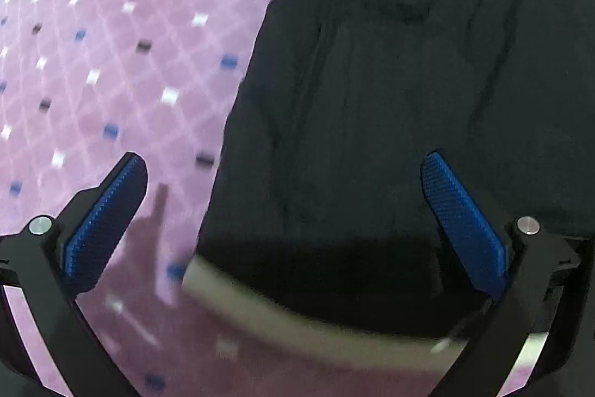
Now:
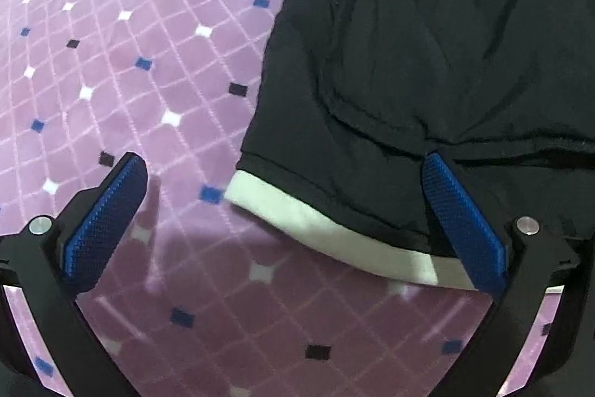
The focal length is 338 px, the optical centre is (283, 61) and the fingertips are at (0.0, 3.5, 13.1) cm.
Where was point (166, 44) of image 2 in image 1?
[133, 109]
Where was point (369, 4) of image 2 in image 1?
[340, 69]
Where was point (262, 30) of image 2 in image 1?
[229, 93]
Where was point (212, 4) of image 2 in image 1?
[180, 63]
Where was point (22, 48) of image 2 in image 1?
out of view
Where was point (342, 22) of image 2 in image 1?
[307, 95]
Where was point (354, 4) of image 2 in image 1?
[322, 71]
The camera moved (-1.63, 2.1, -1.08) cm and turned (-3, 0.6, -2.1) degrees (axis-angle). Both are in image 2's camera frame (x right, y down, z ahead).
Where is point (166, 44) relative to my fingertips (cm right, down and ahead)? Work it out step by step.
Match in image 1: (133, 109)
Lens distortion: too large to triangulate
Estimated depth ≈ 15.9 cm
Right of the camera ≈ -5.8 cm
Down from the camera ≈ -0.9 cm
Offset = (right, down, depth) − fingertips = (-5.8, -0.9, 15.9) − (0.0, 3.5, 13.1) = (-5.8, -4.4, 2.8) cm
If I closed now, would that point be between the fingertips? no
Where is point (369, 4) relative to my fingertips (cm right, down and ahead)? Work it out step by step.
Match in image 1: (340, 69)
Lens distortion: small
Without the rotation = (340, 69) rotated by (3, -0.6, 2.1) degrees = (336, 53)
Disparity in y = 53 − 4 = 49 px
Pixels from centre = 53 − 61 = -8 px
Depth = (focal length × move down − pixels from centre × move ahead) / disparity = (338 × 2.1 − (-8) × (-1.08)) / 49 = (709.8 − 8.64) / 49 = 701.16 / 49 = 14.3 cm
Right of the camera ≈ 3.8 cm
Down from the camera ≈ -2.5 cm
Offset = (right, down, depth) − fingertips = (3.8, -2.5, 14.3) − (0.0, 3.5, 13.1) = (3.8, -6.0, 1.2) cm
If I closed now, would that point be between the fingertips? no
